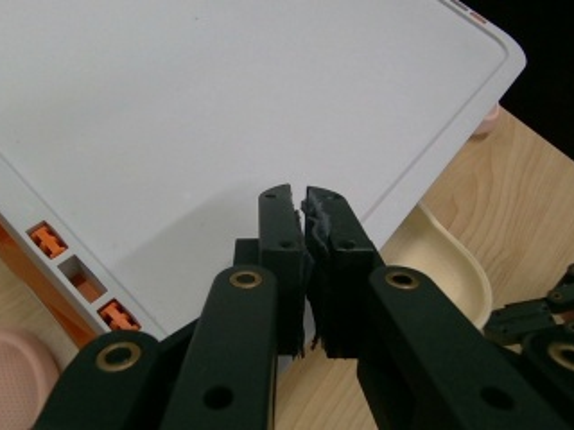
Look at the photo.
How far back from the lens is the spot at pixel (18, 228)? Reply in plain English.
The camera is separated from the spot at pixel (18, 228) by 8.8 centimeters.

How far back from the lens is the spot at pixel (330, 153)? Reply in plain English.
The distance between the lens and the spot at pixel (330, 153) is 13.7 centimeters.

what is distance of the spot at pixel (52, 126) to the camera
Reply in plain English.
In camera coordinates, the spot at pixel (52, 126) has a depth of 10.8 centimeters.

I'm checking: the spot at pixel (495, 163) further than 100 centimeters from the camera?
no

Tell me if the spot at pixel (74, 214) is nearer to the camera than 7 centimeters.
no

